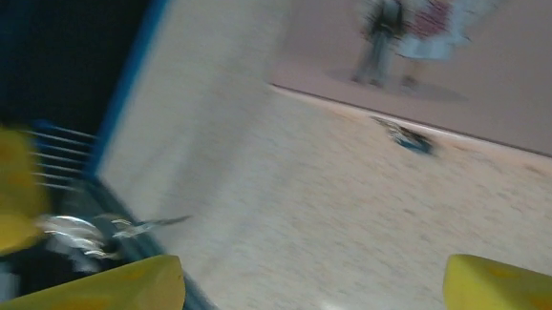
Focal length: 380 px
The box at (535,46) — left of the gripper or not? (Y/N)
N
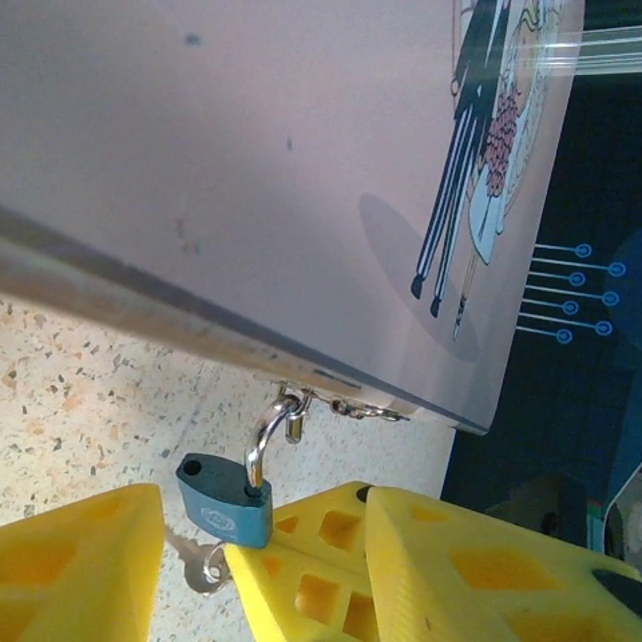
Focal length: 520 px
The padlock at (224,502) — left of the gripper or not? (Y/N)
Y
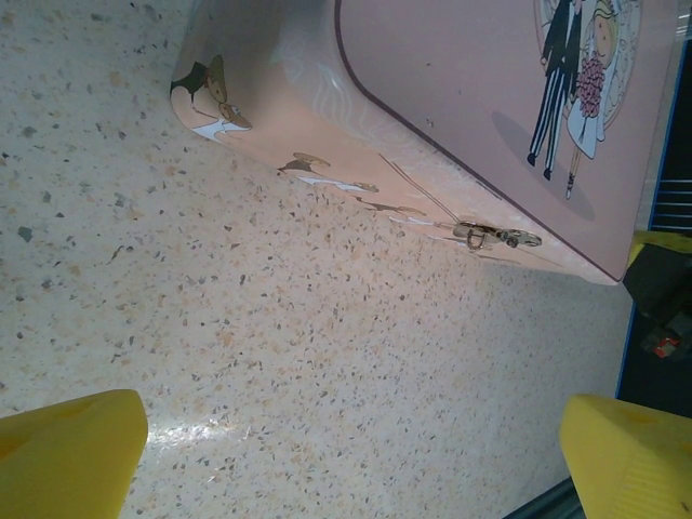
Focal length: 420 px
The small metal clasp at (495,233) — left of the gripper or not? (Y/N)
N
